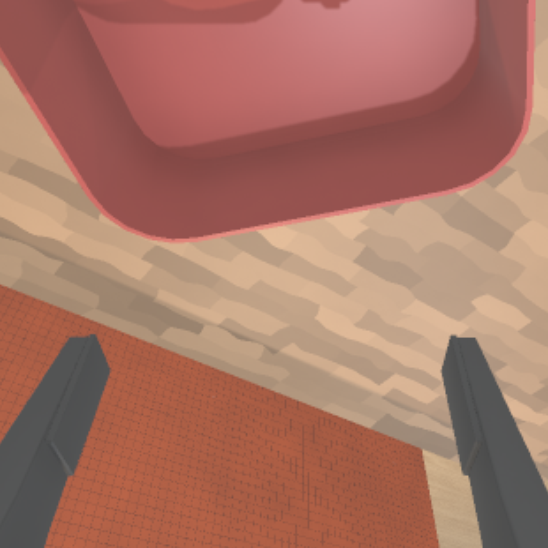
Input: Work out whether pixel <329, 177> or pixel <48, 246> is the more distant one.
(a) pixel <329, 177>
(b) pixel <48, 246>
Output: b
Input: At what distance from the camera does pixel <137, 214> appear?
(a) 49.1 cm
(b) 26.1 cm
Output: b
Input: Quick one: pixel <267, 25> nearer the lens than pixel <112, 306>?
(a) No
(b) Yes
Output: b
